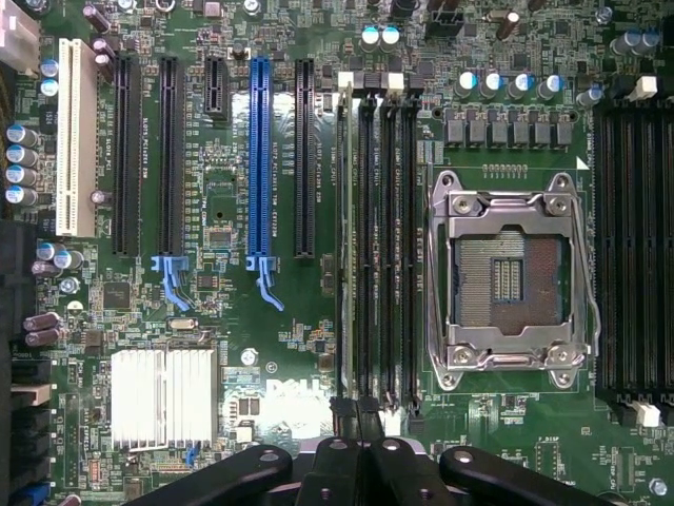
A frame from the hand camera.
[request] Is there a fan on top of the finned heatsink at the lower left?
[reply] No, the heatsink has no fan on top of it.
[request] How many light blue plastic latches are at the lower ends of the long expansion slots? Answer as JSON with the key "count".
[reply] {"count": 2}
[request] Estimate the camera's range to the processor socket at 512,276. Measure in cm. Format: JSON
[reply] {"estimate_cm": 19.6}
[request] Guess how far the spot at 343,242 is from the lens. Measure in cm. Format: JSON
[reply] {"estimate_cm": 19.5}
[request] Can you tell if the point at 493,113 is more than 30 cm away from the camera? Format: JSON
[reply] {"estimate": false}
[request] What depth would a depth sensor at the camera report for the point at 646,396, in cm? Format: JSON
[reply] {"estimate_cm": 18.8}
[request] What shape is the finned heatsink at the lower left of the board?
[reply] It is roughly square when seen from above.
